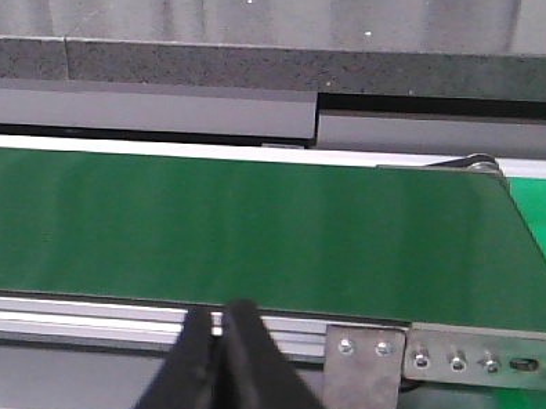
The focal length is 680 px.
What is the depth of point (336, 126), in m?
0.619
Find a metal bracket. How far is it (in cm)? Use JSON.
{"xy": [364, 355], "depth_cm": 30.1}
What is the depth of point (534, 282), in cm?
32.3
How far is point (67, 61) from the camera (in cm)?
60.7
